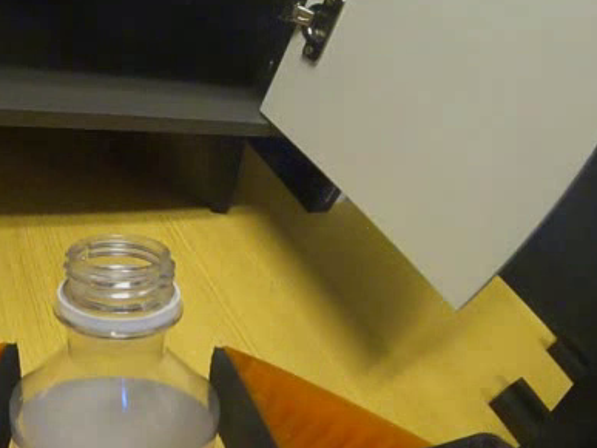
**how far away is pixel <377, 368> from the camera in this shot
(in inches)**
roughly 16.5 inches

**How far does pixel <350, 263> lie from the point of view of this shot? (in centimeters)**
roughly 52.3 centimeters

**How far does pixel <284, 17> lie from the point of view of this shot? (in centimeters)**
roughly 35.5 centimeters

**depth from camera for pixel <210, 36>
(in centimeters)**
roughly 46.7 centimeters

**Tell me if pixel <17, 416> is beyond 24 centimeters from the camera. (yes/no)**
no

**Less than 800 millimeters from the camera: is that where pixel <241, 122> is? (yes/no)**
yes

